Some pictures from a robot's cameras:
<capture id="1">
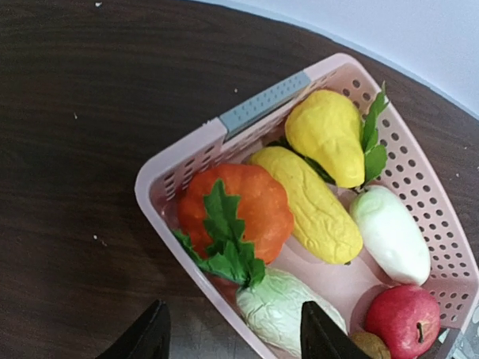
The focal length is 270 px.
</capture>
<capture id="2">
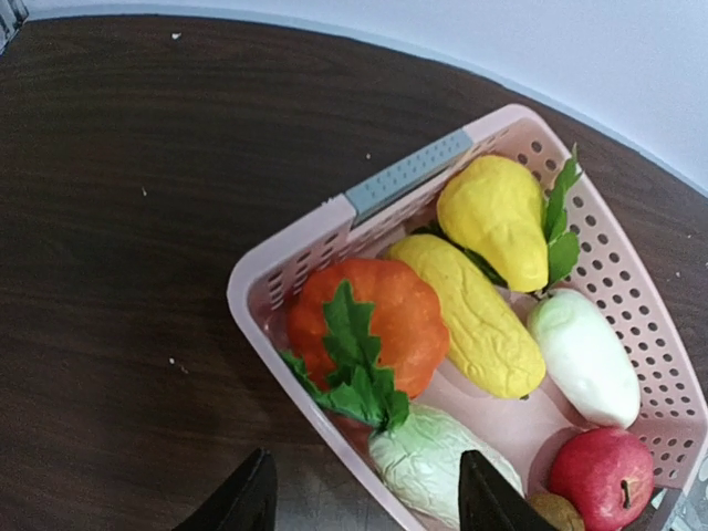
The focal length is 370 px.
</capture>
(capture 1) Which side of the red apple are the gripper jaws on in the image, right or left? Left.
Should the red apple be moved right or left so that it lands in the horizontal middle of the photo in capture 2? Left.
